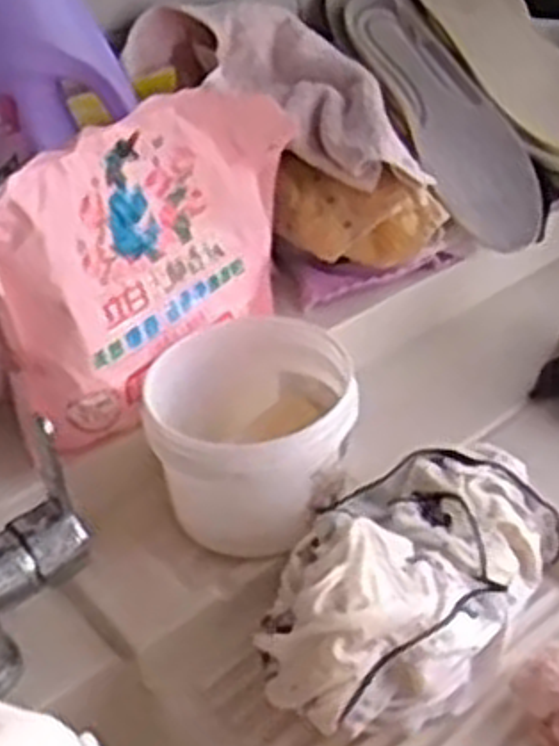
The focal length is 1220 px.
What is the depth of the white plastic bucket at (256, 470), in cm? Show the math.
Edges: (255, 316), (255, 559)
True span ≈ 15.2 cm
Span in pixels = 559 - 316 = 243 px
Distance from the camera = focal length × true span / span in pixels = 1220 × 15.2 / 243 = 76.3 cm
